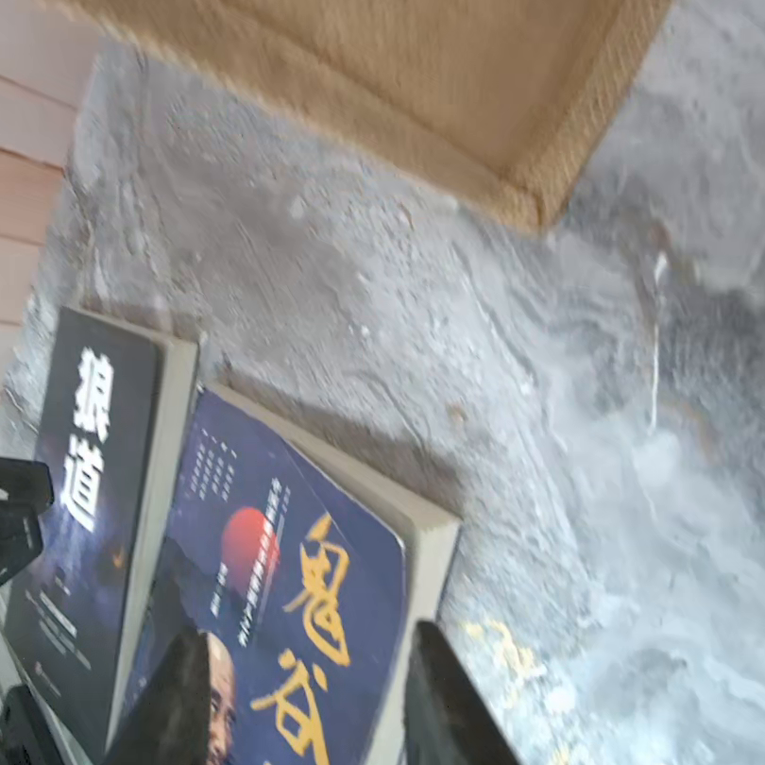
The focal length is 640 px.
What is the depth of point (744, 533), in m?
0.17
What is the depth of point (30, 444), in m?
0.48
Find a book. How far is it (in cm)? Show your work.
Position in the image: (124, 372)
Edge pixels: (53, 716), (131, 326)
Apparent span = sqrt((131 - 53)^2 + (716 - 326)^2) = 398 px
Actual span ≈ 22.8 cm
Distance = focal length * actual span / apparent span = 640 * 22.8 / 398 = 36.7 cm
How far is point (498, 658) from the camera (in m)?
0.21
